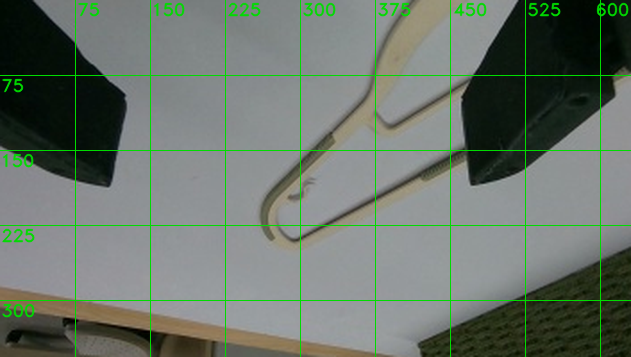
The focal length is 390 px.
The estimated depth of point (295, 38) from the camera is 19.8 cm.
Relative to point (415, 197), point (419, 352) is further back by 28.2 cm.
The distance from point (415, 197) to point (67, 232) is 27.0 cm.
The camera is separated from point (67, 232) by 30.1 cm.
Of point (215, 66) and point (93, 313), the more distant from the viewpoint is point (93, 313).
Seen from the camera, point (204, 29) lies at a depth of 19.2 cm.
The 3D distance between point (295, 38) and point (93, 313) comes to 40.7 cm.
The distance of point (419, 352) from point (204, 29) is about 56.0 cm.
